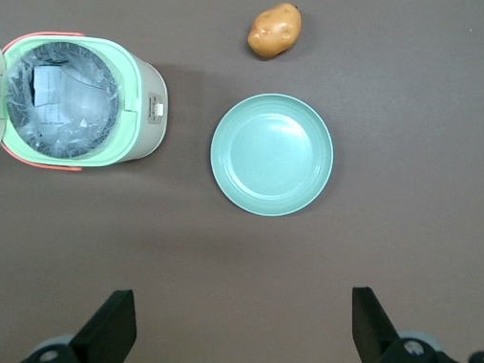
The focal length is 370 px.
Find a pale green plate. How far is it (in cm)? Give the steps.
Location: (271, 144)
Edges: (211, 154), (332, 154)
Span in the image = 332 - 211 = 121 px
Real span: about 19.7 cm
Depth = focal length * real span / span in the image = 370 * 19.7 / 121 = 60.2 cm
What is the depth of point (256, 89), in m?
0.614
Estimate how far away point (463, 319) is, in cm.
62.8
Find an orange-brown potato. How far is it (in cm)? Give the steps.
Location: (276, 29)
Edges: (248, 44), (300, 17)
Span in the image = sqrt((300 - 248)^2 + (44 - 17)^2) = 59 px
Real span: about 8.9 cm
Depth = focal length * real span / span in the image = 370 * 8.9 / 59 = 55.8 cm
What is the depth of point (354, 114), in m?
0.611
